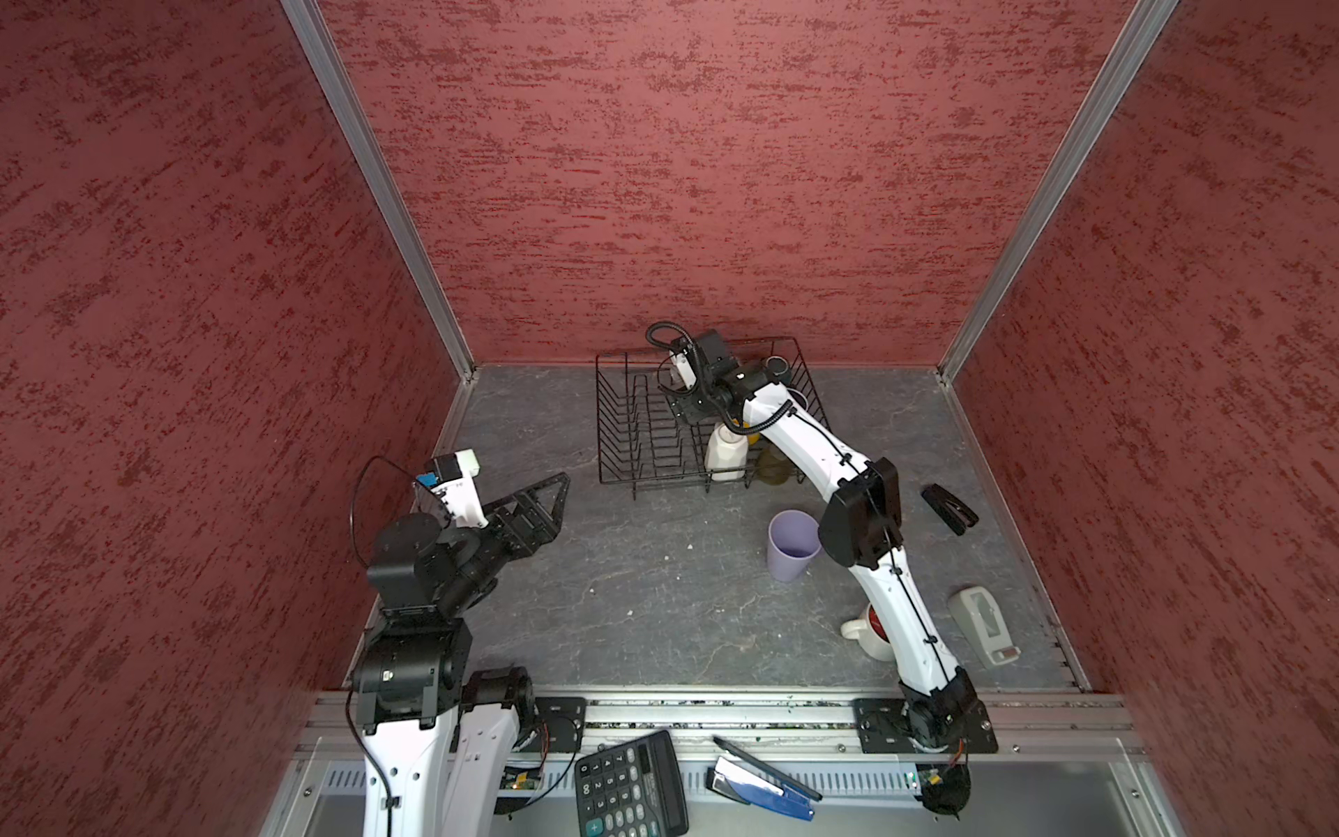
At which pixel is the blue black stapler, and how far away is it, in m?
(734, 774), 0.698 m
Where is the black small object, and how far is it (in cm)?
(959, 519), 96.6 cm
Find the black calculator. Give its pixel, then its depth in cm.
(633, 787), 68.7 cm
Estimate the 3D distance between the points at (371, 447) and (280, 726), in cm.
42.6
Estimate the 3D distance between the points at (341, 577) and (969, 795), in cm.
100.3
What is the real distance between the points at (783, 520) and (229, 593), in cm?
75.4
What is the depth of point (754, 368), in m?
0.732
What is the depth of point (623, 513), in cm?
98.6
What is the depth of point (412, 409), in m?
1.042
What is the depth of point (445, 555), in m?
0.477
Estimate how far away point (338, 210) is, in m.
0.807
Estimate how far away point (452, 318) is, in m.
1.154
